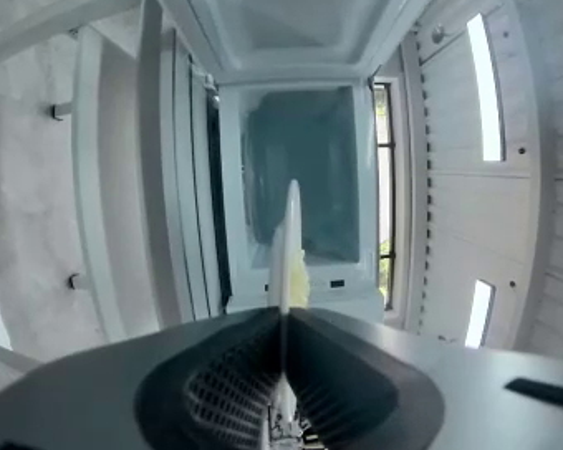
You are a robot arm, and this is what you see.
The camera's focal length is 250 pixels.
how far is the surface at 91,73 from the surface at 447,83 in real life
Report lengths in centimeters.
I'd say 315.5 centimeters.
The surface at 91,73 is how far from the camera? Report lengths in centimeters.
Close to 29.5 centimeters.
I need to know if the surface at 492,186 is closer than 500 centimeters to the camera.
Yes.
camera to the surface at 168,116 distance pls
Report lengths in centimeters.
22.6 centimeters.
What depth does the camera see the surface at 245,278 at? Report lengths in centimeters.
Somewhere near 36.8 centimeters.
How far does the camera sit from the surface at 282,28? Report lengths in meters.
I'd say 0.206 meters.
